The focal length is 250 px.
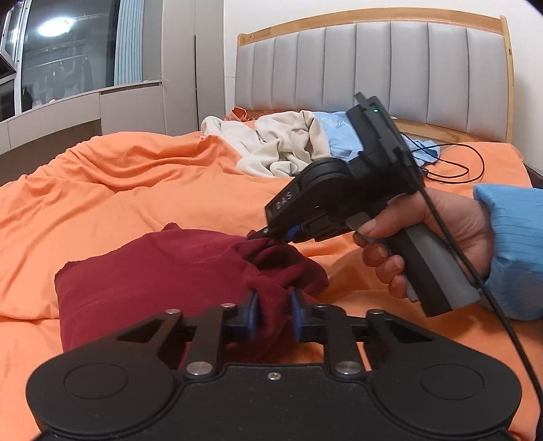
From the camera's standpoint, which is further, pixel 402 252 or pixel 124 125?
pixel 124 125

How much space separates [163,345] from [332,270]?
239mm

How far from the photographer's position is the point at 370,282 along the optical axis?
0.258m

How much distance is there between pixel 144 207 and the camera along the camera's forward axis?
1.544 feet

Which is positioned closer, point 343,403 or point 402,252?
point 343,403

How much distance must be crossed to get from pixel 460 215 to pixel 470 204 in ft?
0.049

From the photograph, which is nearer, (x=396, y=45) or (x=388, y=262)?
(x=388, y=262)

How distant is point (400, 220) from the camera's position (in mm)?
176

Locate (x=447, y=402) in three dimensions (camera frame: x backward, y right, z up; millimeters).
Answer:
(-39, 40, -39)

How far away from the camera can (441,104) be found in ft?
2.271

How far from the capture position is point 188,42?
1.433m

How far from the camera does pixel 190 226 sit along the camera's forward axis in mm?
395

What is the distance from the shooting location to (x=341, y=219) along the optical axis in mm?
215

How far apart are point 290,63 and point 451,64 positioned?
0.773 metres

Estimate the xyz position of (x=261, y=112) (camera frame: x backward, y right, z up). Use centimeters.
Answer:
(-129.7, -8.1, 67.6)

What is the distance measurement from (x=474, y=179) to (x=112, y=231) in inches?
32.41

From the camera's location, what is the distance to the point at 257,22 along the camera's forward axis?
1.340 m

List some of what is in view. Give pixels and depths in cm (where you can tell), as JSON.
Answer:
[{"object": "black cable", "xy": [455, 163]}, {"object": "dark red garment", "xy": [163, 271]}, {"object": "grey padded headboard", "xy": [373, 68], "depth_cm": 81.1}, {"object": "orange bedspread", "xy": [119, 190]}]
